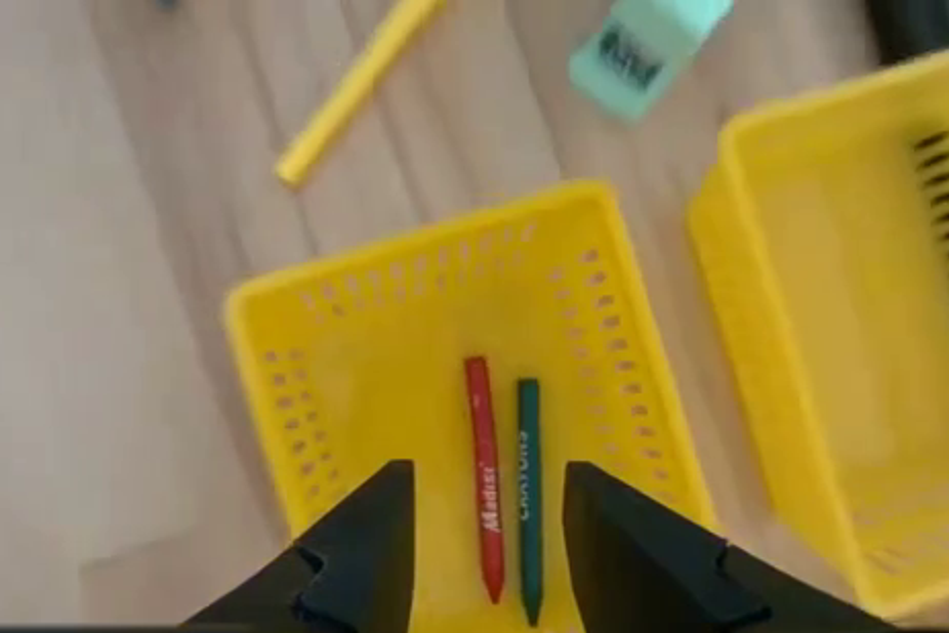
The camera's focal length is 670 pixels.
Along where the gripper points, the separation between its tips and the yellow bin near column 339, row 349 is 127 mm.
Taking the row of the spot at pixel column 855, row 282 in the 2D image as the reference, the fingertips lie below it.
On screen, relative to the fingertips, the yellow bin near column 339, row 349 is higher.
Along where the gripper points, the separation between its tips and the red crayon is 106 mm.
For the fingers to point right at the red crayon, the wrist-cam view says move down.
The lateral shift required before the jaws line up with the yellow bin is 45 mm to the left.
